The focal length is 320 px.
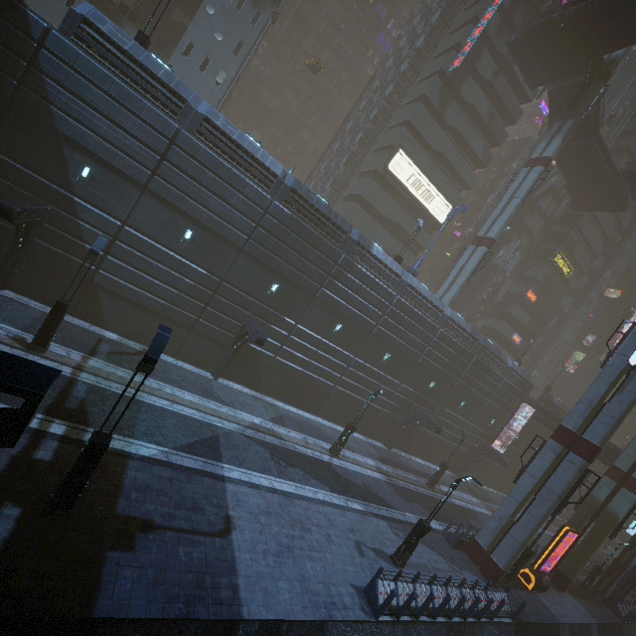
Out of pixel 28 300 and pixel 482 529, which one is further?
pixel 482 529

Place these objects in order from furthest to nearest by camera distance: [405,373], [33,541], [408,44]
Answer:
[408,44] > [405,373] > [33,541]

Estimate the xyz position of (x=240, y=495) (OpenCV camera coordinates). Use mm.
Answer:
(-3192, 7352, 13180)

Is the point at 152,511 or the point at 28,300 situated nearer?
the point at 152,511

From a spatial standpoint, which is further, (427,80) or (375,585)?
(427,80)

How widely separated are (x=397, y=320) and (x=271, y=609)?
20.1 meters

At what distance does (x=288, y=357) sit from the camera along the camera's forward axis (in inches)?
925

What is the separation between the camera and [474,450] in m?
35.2

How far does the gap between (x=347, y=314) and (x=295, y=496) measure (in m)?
12.9

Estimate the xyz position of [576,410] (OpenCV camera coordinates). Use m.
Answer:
(15.72, 5.64, 19.31)

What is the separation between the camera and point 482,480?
3897 centimetres

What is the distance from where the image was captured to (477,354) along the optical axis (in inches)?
1243

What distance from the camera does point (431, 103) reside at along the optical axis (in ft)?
110

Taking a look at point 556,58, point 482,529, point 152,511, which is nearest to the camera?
point 152,511

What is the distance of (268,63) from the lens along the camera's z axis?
5272cm

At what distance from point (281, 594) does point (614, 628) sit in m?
31.9

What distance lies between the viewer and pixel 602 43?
28.5 meters

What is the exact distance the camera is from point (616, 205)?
3903 cm

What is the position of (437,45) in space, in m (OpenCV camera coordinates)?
(13.43, -30.59, 35.66)

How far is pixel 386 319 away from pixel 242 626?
66.3 feet

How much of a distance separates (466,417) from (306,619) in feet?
94.5

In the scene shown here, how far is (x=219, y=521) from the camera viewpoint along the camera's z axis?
449 inches

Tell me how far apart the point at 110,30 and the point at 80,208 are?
27.9ft
